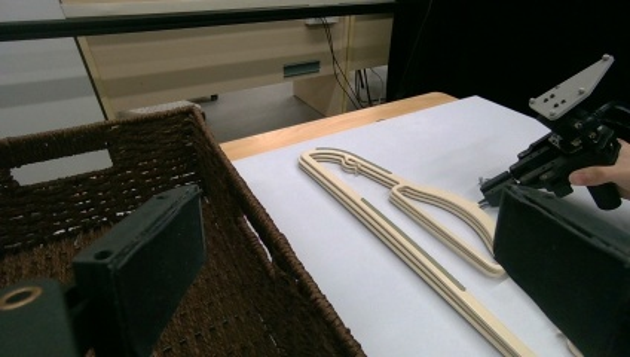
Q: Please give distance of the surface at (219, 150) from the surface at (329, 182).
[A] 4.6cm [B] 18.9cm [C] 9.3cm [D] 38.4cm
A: B
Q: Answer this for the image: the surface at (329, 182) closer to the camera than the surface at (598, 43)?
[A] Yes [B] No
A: A
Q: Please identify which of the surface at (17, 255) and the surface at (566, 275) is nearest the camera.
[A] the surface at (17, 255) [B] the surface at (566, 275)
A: B
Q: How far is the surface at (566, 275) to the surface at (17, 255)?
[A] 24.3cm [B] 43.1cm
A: B
